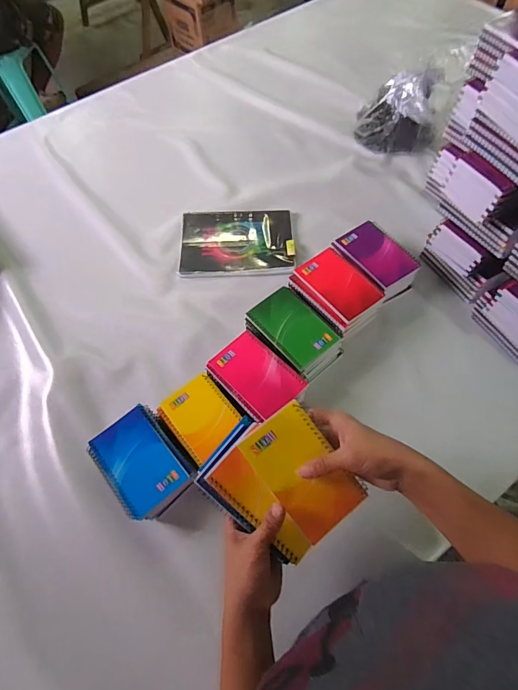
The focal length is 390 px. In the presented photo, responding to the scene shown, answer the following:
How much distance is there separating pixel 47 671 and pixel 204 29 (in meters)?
2.50

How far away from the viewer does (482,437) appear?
22.25 inches

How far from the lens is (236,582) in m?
0.39

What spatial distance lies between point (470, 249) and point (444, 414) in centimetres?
25.7

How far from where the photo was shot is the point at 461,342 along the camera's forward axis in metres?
0.63

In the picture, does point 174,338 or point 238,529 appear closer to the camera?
point 238,529

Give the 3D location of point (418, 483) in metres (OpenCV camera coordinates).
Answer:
(0.160, 0.139, 0.391)

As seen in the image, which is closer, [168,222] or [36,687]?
[36,687]

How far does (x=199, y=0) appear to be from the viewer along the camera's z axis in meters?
1.81

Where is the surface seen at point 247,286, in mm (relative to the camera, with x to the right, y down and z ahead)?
(-22, -107, 711)

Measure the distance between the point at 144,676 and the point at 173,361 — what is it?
1.345 ft

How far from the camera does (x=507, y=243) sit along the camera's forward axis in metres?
0.54

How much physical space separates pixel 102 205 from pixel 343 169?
0.52 m

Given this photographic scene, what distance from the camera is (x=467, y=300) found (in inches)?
26.19

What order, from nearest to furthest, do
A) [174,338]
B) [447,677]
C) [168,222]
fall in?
[447,677] < [174,338] < [168,222]

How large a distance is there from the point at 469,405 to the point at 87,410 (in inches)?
23.16

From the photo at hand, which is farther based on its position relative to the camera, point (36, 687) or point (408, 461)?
point (36, 687)

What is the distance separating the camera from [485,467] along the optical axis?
536 millimetres

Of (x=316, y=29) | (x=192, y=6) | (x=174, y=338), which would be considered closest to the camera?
(x=174, y=338)

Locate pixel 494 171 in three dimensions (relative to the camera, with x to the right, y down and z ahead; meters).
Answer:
(0.302, -0.222, 0.500)

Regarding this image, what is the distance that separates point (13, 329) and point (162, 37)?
2243mm

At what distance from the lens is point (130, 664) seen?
0.47m

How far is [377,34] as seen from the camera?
112.9 cm
